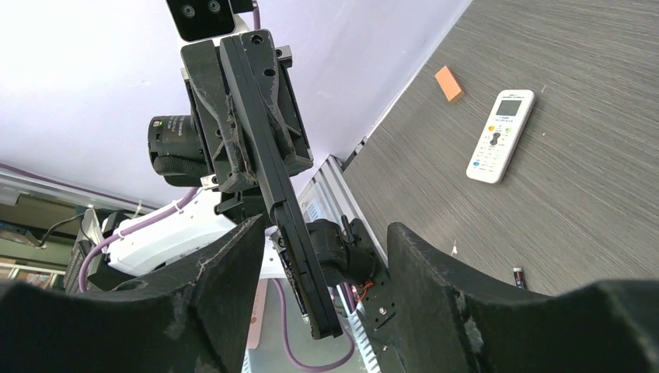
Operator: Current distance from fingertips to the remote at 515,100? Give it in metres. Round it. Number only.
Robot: 0.41
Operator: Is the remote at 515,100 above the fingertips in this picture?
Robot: yes
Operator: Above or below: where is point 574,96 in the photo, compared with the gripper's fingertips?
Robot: above
